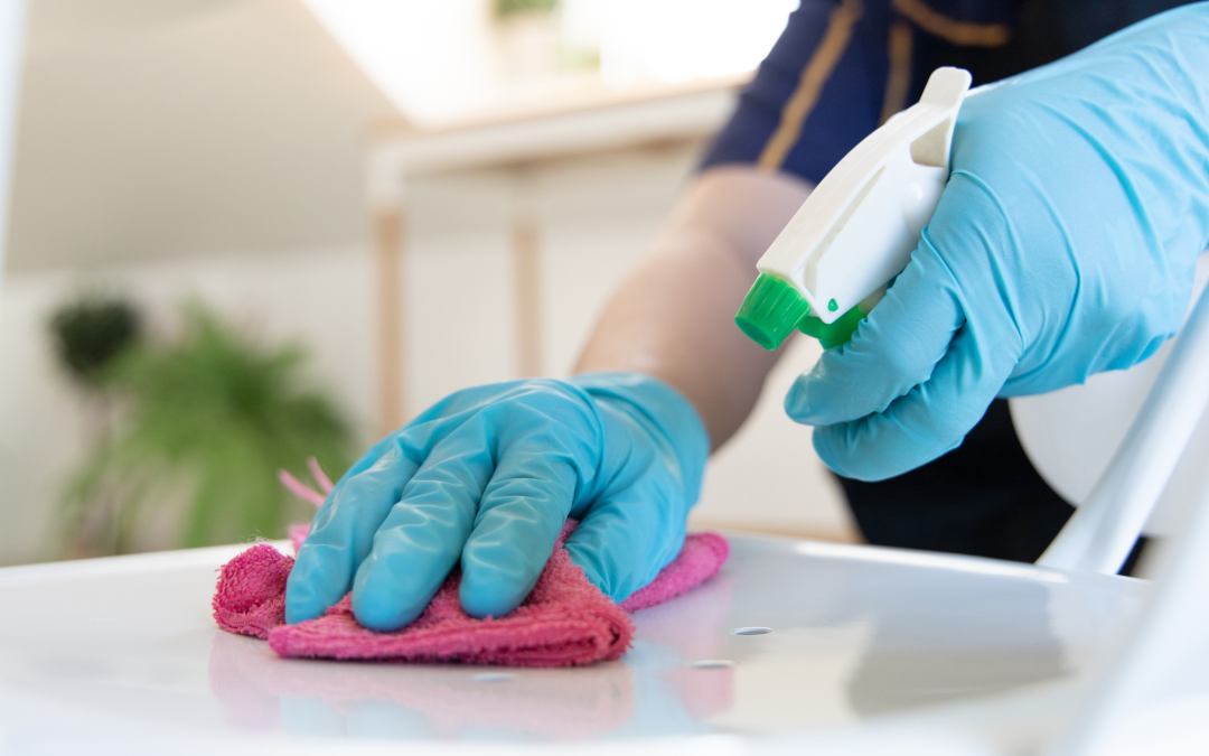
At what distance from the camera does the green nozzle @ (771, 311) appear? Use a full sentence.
By my estimate, the green nozzle @ (771, 311) is 420 mm from the camera.
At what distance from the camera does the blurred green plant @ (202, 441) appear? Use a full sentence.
By my estimate, the blurred green plant @ (202, 441) is 2229 mm from the camera.
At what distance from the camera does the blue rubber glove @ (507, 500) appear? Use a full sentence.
By my estimate, the blue rubber glove @ (507, 500) is 443 mm from the camera.
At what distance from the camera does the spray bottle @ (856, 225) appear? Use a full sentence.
By my estimate, the spray bottle @ (856, 225) is 434 mm from the camera.
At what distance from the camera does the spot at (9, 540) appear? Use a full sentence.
By my estimate, the spot at (9, 540) is 2741 mm from the camera.
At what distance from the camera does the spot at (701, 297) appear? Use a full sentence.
By my estimate, the spot at (701, 297) is 837 mm from the camera.
